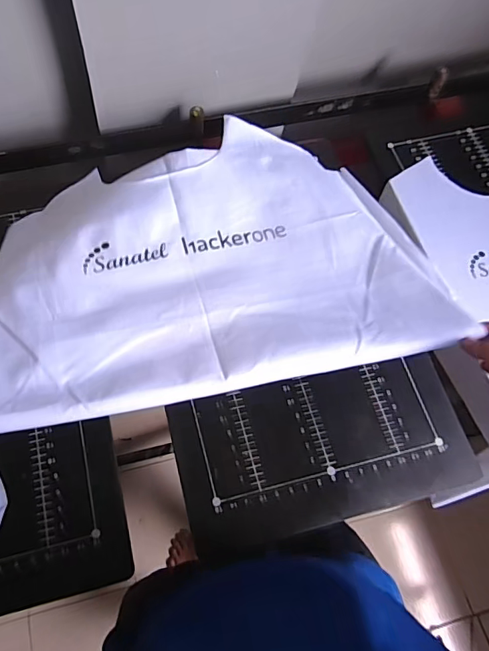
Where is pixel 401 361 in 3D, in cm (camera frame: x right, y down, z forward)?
(22.6, 4.8, 71.3)

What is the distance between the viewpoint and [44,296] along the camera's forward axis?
1.757ft

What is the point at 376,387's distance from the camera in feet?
2.301

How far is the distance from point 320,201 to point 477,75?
90.7 cm

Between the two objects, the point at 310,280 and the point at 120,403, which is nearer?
the point at 120,403

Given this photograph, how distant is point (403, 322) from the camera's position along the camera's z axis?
1.824 feet

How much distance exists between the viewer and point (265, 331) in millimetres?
544

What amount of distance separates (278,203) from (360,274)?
0.507 feet

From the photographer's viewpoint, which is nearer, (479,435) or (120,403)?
(120,403)

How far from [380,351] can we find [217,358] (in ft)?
0.601

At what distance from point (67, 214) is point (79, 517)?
1.378 ft

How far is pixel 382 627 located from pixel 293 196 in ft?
1.652

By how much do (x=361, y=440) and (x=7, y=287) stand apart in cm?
52.4

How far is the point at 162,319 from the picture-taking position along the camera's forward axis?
1.778 feet

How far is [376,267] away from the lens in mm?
607

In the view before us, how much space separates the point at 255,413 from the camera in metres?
0.653

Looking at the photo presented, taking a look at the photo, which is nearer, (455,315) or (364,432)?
(455,315)

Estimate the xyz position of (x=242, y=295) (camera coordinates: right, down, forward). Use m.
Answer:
(-0.006, -0.041, 0.576)

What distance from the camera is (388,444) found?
677 millimetres

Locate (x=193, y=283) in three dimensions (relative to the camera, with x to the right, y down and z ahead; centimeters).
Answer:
(-6.9, -5.7, 57.4)

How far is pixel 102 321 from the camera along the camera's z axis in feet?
1.737

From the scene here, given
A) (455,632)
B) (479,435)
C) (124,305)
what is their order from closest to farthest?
(124,305) → (479,435) → (455,632)

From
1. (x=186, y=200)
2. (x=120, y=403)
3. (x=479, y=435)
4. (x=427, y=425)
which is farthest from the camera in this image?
(x=479, y=435)
